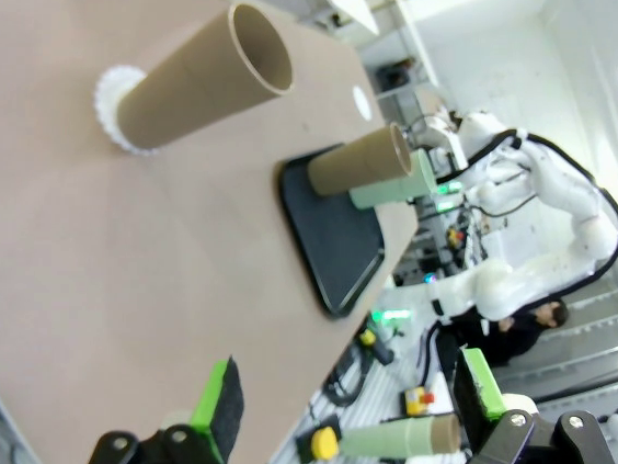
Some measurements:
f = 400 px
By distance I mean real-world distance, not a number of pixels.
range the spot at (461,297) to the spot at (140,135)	37.6 inches
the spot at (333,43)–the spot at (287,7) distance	22.6 inches
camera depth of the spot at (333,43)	38.8 inches
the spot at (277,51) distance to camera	13.1 inches
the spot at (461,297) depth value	41.3 inches
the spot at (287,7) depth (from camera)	54.8 inches
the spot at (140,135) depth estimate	13.6 inches
